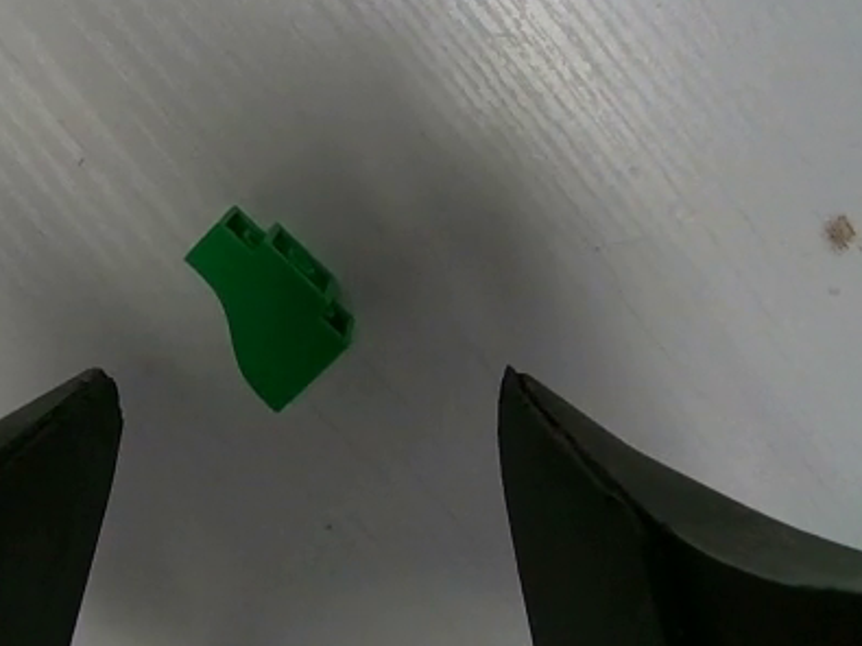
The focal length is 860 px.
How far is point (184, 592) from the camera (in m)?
0.186
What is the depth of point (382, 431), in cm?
17.3
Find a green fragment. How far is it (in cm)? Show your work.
Pixel: (286, 319)
Endpoints: (200, 240), (326, 367)
Size in pixels = sqrt((326 - 200)^2 + (367 - 240)^2) = 179 px
Physical size ≈ 3.1 cm
Distance = focal length * physical size / size in pixels = 860 * 3.1 / 179 = 14.9 cm
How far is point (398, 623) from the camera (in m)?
0.185
